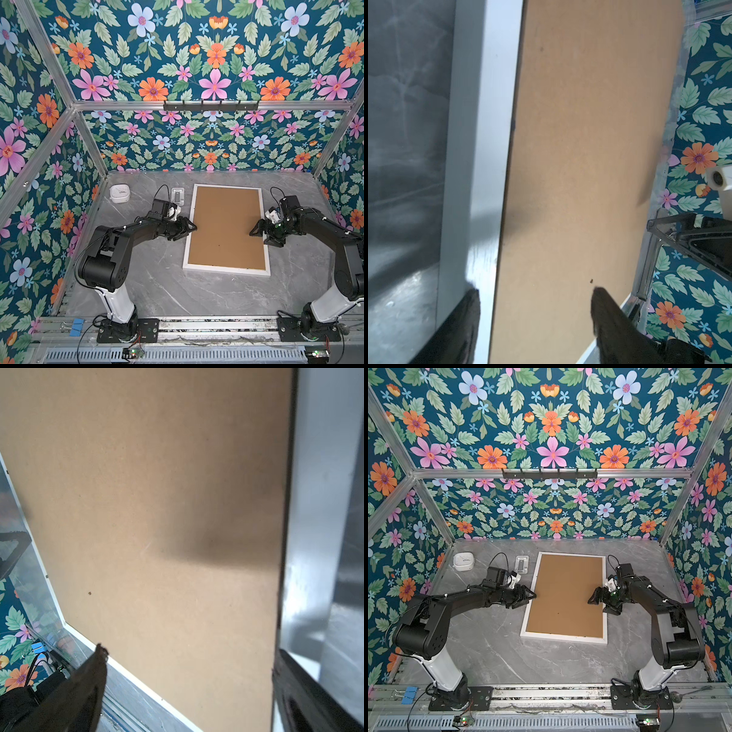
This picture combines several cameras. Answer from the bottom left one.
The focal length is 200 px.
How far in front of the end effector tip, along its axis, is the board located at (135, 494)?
About 76mm along the axis.
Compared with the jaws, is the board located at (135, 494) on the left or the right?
Left, I think.
